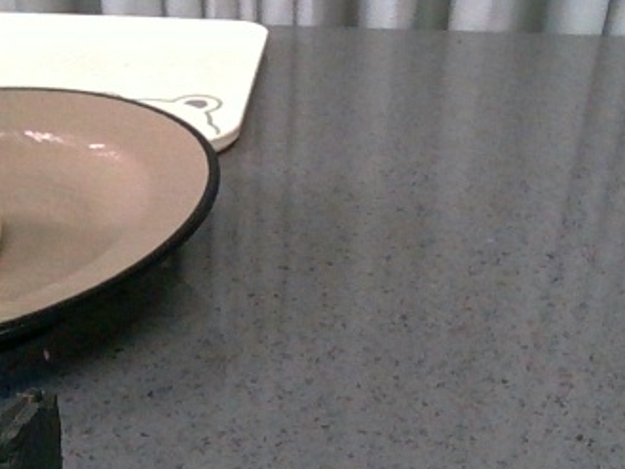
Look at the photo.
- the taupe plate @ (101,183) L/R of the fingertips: left
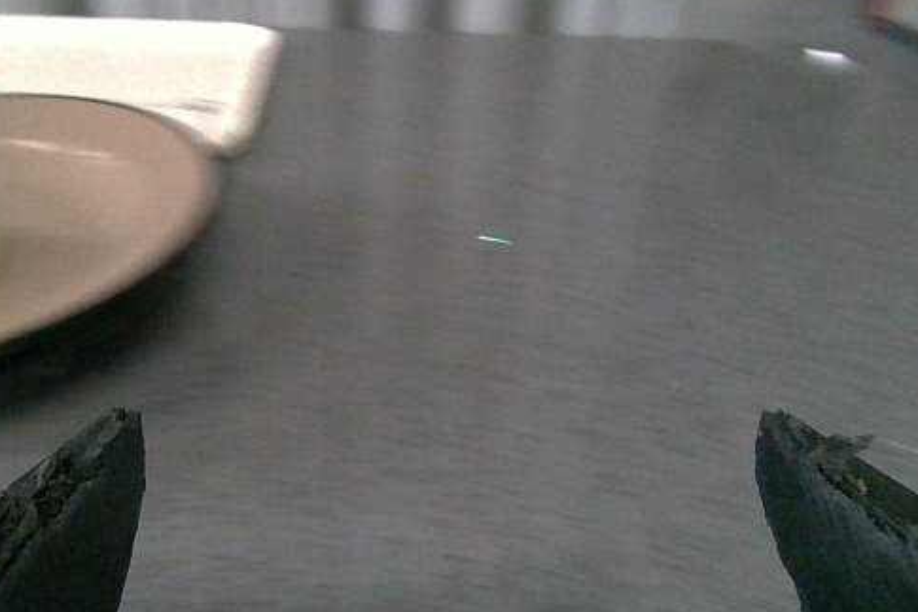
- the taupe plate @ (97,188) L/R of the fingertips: left
